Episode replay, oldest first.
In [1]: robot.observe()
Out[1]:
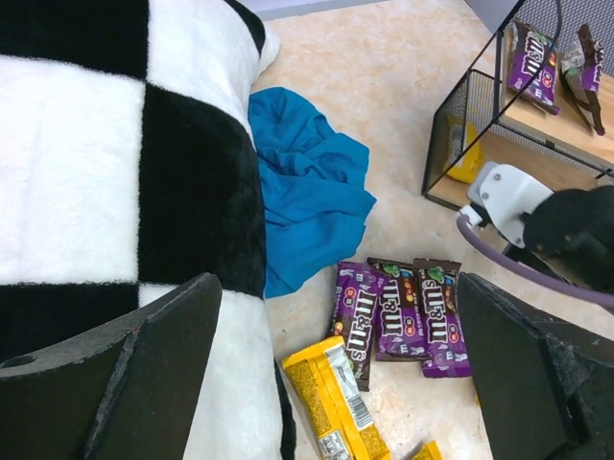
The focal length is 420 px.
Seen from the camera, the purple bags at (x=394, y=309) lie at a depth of 0.451 m.
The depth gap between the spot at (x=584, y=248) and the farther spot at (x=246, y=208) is 0.075 m.
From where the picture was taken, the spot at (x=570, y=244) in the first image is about 0.263 m away.
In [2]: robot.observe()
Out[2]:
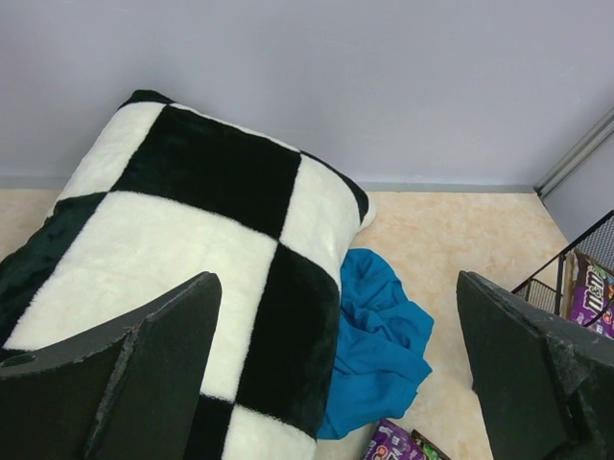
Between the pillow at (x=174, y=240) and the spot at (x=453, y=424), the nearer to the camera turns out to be the pillow at (x=174, y=240).
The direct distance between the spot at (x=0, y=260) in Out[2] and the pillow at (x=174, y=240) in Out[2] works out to 0.289 m.
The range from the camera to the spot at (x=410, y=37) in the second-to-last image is 0.683 m.
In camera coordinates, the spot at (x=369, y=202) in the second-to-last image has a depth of 0.478 m.
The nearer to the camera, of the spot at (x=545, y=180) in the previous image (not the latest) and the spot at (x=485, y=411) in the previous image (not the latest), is the spot at (x=485, y=411) in the previous image (not the latest).
